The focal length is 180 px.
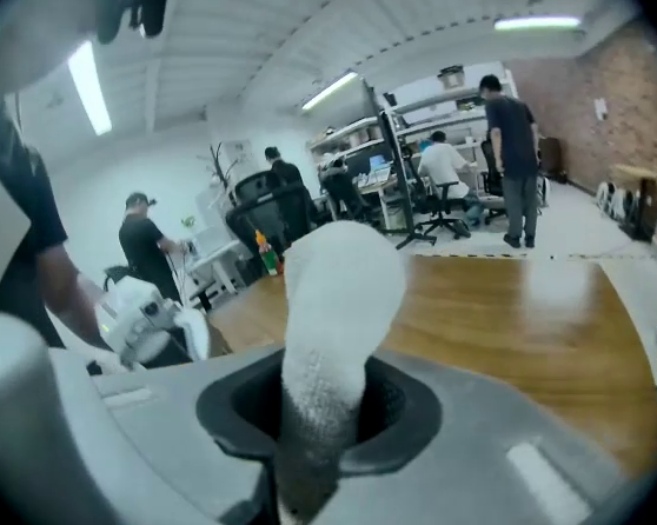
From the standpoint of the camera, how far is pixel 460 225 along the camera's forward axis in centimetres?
176.7

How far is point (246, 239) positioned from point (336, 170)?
163.4 cm

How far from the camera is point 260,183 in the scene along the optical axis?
2.950 ft

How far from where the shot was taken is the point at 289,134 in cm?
313.8

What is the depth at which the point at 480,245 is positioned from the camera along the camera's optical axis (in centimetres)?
155.0

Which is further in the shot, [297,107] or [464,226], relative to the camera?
[297,107]

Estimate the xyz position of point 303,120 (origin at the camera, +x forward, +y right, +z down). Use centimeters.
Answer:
(333.3, -56.2, -321.8)

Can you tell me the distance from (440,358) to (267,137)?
3.810 meters

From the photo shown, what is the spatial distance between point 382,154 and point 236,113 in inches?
103.70

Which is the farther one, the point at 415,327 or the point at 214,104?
the point at 214,104

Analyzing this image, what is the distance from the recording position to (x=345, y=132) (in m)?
2.947

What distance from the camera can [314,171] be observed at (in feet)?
12.099

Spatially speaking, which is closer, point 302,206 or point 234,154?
point 302,206

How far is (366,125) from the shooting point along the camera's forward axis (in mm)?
2811

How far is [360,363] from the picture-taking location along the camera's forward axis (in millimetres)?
84

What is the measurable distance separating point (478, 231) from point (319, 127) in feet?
13.028

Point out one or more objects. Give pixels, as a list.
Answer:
- white cloth (339, 291)

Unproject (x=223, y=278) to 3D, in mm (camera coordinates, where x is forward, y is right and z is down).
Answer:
(1686, -1093, 175)
